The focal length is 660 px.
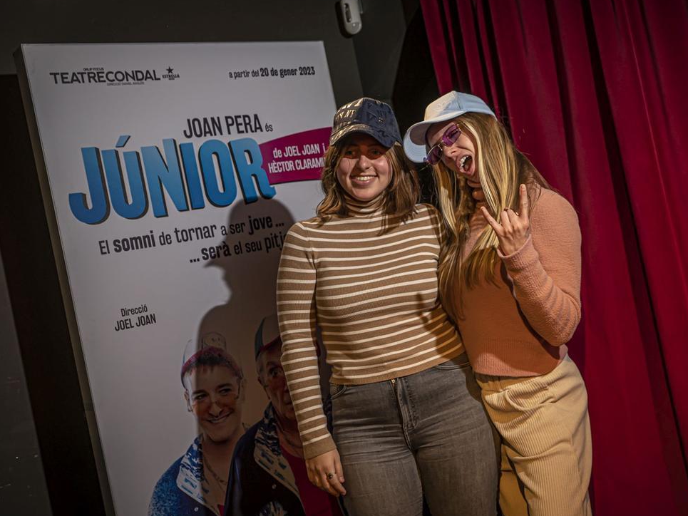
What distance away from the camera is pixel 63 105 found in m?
2.09

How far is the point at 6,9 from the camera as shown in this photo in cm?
225

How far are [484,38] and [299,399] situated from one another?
1.36 metres

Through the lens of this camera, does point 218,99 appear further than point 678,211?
Yes

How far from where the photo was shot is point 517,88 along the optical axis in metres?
2.19

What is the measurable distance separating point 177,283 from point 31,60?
2.67 ft

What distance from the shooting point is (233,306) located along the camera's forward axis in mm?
2318

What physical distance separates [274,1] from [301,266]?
146 cm

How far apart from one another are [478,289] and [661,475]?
3.28 feet

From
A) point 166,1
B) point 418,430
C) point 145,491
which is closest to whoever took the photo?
point 418,430

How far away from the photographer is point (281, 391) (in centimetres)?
235

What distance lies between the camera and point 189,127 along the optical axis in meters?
2.31

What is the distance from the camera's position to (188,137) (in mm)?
2304

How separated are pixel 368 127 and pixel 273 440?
118 cm

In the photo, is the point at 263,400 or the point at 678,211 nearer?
the point at 678,211

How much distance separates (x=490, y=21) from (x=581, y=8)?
321 mm

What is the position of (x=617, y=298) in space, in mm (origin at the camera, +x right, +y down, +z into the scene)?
(879, 132, 2079)

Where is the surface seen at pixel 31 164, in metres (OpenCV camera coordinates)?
(-1.05, -0.31, 2.25)

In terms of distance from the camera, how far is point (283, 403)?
2352mm

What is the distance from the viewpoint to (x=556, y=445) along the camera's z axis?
1635mm

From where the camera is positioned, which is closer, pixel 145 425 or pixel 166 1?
pixel 145 425

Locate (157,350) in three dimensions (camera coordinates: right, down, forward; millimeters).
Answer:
(-605, 301, 2163)

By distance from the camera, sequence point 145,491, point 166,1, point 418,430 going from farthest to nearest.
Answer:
point 166,1, point 145,491, point 418,430
